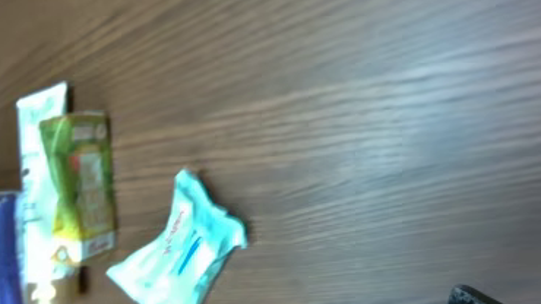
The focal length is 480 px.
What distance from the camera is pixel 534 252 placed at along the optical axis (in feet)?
1.075

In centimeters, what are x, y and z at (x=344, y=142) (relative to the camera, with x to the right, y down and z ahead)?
(5.4, -0.7, 36.7)

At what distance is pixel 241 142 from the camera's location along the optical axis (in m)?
0.395

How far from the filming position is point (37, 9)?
0.472m

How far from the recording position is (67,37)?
45.9 centimetres

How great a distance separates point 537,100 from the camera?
0.324 meters

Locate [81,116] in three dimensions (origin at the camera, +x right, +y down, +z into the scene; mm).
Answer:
(-172, -32, 413)

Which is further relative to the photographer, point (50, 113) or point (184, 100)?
point (50, 113)

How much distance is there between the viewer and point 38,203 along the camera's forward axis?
422 mm

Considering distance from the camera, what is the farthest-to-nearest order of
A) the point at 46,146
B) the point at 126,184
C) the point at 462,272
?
the point at 126,184 → the point at 46,146 → the point at 462,272

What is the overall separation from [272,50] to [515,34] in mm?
167

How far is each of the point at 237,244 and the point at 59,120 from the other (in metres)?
0.186

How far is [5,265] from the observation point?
0.426 m

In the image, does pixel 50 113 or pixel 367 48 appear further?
pixel 50 113

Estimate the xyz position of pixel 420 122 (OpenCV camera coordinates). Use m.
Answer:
(0.104, -0.021, 0.348)

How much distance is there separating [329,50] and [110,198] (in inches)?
9.47

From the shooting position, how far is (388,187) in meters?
0.357

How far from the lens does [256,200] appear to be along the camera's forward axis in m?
0.392

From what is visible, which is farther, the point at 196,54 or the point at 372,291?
the point at 196,54

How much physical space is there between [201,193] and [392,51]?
0.599 ft

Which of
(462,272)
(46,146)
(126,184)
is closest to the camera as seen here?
(462,272)

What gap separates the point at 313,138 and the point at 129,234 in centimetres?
19.8

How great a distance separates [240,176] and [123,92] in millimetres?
142
